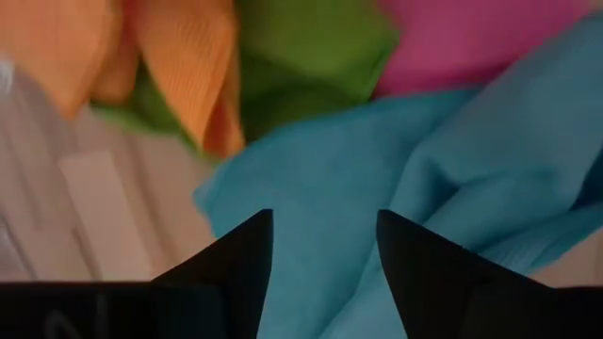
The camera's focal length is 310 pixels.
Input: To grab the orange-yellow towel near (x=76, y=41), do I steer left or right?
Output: left
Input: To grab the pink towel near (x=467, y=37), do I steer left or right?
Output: right
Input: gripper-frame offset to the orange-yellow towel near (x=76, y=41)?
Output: 9.8 cm left; 6.3 cm up; 2.9 cm forward
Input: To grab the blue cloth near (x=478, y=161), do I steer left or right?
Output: right
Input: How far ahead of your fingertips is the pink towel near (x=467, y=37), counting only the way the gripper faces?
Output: approx. 5.1 cm
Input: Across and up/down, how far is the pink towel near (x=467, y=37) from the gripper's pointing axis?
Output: 6.3 cm right; 6.6 cm up
